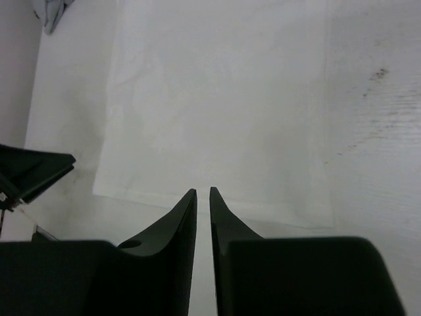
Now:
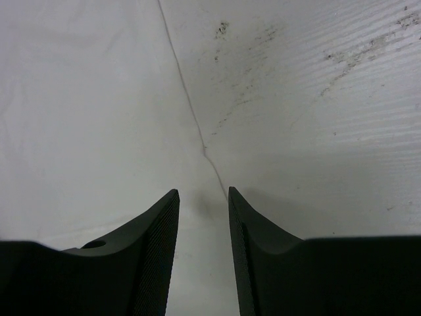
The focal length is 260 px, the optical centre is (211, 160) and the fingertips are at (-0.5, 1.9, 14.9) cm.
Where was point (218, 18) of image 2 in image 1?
[380, 64]
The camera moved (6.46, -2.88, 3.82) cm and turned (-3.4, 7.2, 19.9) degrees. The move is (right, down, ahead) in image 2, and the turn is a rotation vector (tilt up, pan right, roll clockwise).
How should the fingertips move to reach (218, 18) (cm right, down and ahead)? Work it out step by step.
Match in image 1: (380, 64)
Lens distortion: small
Corrected for the turn = (380, 64) rotated by (3.4, -7.2, -19.9) degrees = (299, 8)
Shift in x = 299 - 218 = 81 px
Pixels from centre = 299 - 211 = 88 px
Depth = (focal length × move right - pixels from centre × move ahead) / shift = (260 × 6.46 - 88 × 3.82) / 81 = (1679.6 - 336.16) / 81 = 1343.44 / 81 = 16.6 cm
Right of the camera = (x - centre x) × depth / focal length = (218 - 211) × 16.6 / 260 = 0.4 cm
Down from the camera = (y - centre y) × depth / focal length = (18 - 160) × 16.6 / 260 = -9.1 cm
From the fingertips = (right, down, depth) - fingertips = (0.4, -9.1, 16.6) - (-0.5, 1.9, 14.9) = (0.9, -11.0, 1.7) cm
Would closing now pinch that exact spot? no
